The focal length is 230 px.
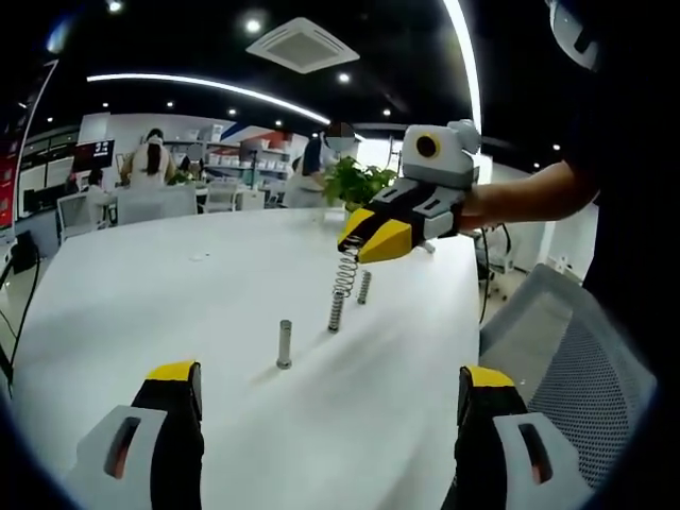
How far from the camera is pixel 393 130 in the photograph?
15.350 feet

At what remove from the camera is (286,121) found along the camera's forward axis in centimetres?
473.8

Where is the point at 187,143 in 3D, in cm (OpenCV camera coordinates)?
(-324.2, -260.8, 360.1)

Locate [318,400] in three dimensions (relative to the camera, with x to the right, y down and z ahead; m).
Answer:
(-0.017, 0.130, 0.186)

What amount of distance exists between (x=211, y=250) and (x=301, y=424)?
502 millimetres

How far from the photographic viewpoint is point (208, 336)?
9.40 inches

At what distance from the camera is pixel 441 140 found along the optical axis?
0.18 metres

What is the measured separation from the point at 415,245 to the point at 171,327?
1.006 feet

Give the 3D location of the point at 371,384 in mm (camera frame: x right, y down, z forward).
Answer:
(38, 129, 214)

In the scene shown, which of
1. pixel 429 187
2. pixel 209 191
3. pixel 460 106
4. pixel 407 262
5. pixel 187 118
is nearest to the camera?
pixel 429 187

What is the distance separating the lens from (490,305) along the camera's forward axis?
7.865 feet

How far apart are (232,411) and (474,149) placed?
1.127 feet

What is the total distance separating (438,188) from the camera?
208 millimetres

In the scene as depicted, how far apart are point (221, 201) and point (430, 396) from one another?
315.1 centimetres

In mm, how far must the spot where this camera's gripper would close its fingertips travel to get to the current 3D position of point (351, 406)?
104

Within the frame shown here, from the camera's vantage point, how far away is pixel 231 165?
4.32m

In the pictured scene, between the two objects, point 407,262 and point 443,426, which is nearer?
point 443,426

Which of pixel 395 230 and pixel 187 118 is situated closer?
pixel 395 230

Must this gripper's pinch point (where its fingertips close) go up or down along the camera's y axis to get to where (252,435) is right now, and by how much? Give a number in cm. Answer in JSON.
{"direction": "down", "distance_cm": 8.2}

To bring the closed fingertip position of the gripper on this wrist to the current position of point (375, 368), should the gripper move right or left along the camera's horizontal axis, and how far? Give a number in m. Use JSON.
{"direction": "right", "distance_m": 0.042}

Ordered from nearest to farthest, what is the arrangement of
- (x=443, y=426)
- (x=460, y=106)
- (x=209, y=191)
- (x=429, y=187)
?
1. (x=443, y=426)
2. (x=429, y=187)
3. (x=209, y=191)
4. (x=460, y=106)

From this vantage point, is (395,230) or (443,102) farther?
(443,102)

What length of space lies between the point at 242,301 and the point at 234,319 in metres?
0.05

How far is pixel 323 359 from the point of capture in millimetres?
243

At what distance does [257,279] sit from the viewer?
40.9 centimetres

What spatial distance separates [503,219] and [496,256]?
3.00 metres

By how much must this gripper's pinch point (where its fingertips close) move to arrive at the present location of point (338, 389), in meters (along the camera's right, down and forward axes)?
(-0.001, 0.069, 0.087)
